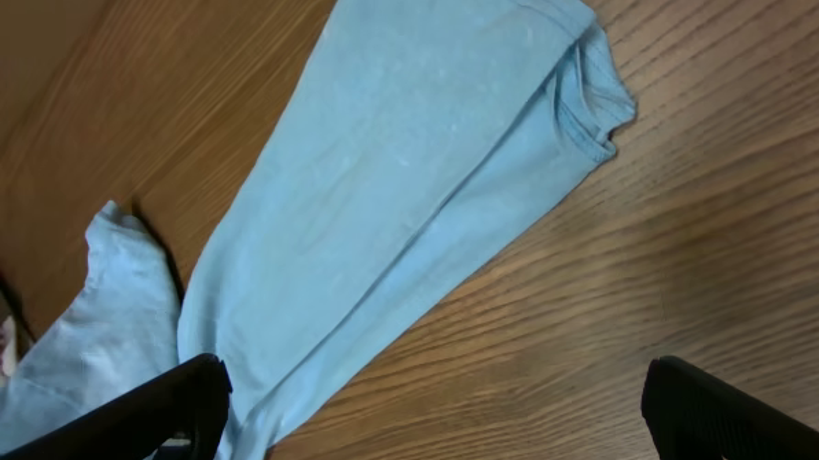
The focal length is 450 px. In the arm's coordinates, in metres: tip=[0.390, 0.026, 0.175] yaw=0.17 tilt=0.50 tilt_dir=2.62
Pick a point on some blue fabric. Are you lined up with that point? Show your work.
Blue fabric: at (459, 106)
Going straight down, the gripper lands at: (558, 240)
Error right in the image ≈ -0.063 m
Error up in the image ≈ 0.081 m
Image right, in the arm's axes = (cos(yaw), sin(yaw)) = (cos(0.17), sin(0.17)) = (0.986, 0.169)
Image up, in the arm's axes = (-sin(yaw), cos(yaw)) = (-0.169, 0.986)
Move = error right × image right + error up × image up = -0.063 × (0.986, 0.169) + 0.081 × (-0.169, 0.986) = (-0.076, 0.069) m
Target = tip + move = (0.390, 0.026) + (-0.076, 0.069) = (0.314, 0.095) m
Distance to move = √((-0.076)² + 0.069²) = 0.103 m
Lined up (within 0.02 m)? 0.103 ≥ 0.02, so no
